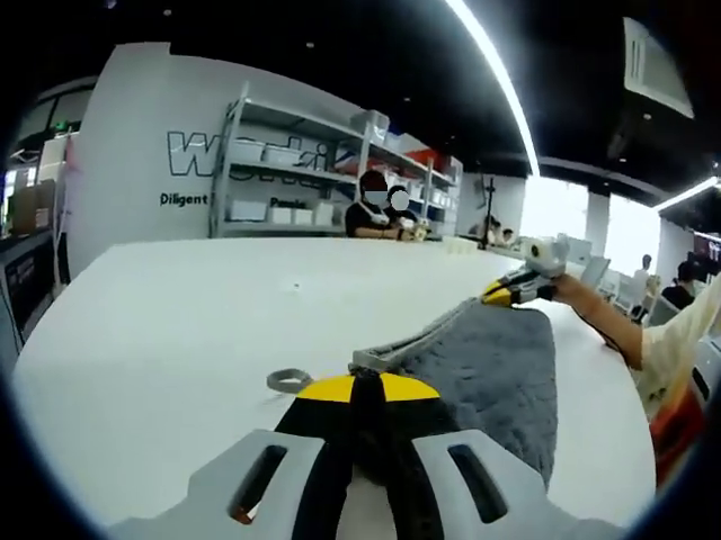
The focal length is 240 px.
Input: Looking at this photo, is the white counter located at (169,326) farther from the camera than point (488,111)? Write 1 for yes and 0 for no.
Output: 0
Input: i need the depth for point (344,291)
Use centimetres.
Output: Depth: 42.7 cm.
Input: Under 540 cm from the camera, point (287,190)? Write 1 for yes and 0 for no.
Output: 1
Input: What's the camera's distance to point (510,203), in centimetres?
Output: Depth: 507.2 cm.
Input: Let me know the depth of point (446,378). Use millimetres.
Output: It's roughly 181 mm from the lens.
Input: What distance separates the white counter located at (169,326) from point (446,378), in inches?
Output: ~11.8 in
